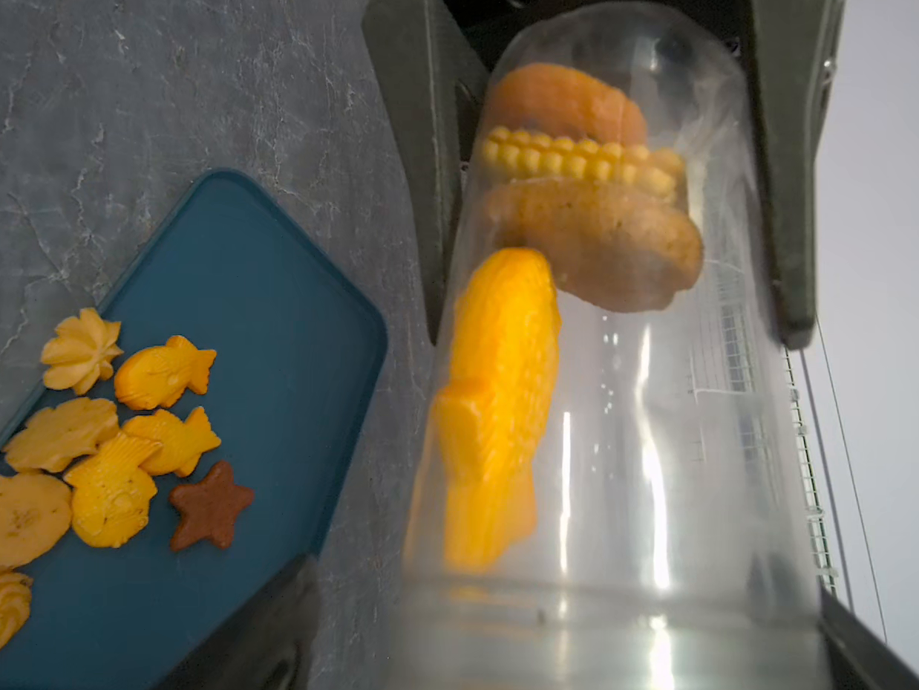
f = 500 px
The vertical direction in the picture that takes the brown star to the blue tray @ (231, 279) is up.
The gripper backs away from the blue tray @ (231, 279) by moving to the right.
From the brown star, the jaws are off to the right as seen in the photo.
